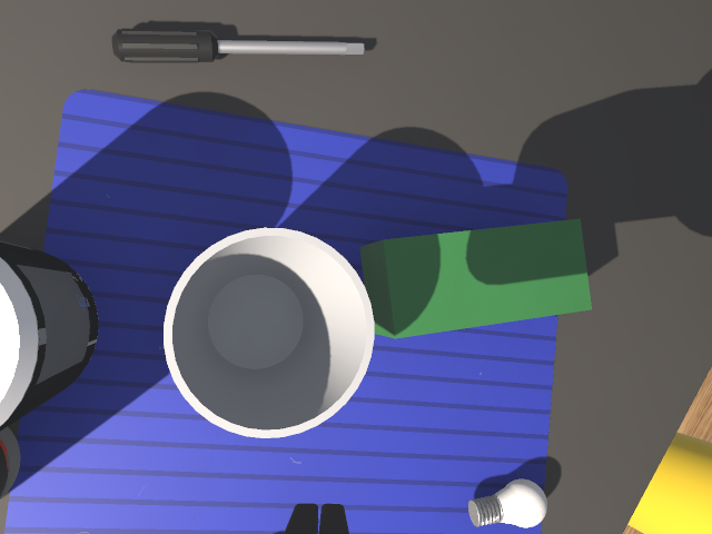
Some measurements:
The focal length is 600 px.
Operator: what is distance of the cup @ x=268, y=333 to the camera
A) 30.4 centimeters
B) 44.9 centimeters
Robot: A
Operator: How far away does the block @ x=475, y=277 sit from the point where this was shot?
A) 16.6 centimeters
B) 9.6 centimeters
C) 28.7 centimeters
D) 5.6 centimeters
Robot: C
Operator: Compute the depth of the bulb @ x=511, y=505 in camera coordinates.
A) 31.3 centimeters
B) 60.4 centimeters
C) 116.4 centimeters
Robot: A
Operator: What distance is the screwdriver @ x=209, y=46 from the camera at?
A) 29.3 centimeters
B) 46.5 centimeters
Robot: A
